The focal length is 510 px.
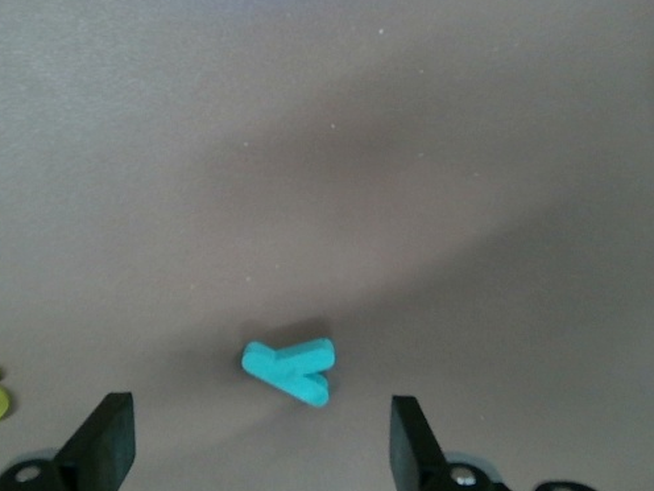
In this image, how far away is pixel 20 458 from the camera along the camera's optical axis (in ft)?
0.62

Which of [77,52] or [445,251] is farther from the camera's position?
[445,251]

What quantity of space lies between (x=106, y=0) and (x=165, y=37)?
2.1 centimetres

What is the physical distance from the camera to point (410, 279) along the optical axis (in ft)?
0.60

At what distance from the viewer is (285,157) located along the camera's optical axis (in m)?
0.17

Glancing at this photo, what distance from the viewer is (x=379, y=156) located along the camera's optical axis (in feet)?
0.56

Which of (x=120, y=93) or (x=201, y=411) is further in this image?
(x=201, y=411)

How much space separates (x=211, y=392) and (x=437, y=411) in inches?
3.40

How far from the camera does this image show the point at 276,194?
17.2cm

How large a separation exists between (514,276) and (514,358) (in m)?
0.03

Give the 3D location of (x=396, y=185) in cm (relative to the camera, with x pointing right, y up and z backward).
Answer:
(2.3, 2.0, -17.5)

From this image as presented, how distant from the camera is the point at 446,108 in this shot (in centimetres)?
16.9

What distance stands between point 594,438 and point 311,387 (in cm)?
11.7

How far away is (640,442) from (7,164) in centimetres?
25.8

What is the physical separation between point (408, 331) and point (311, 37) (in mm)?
108

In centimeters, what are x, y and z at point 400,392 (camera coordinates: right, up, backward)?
(2.8, -5.6, -19.7)

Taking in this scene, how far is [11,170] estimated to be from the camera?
0.16 m

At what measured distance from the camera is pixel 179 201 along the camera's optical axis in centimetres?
17.0

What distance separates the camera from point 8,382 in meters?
0.18

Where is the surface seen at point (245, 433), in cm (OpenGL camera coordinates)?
(-3.1, -7.2, -19.6)
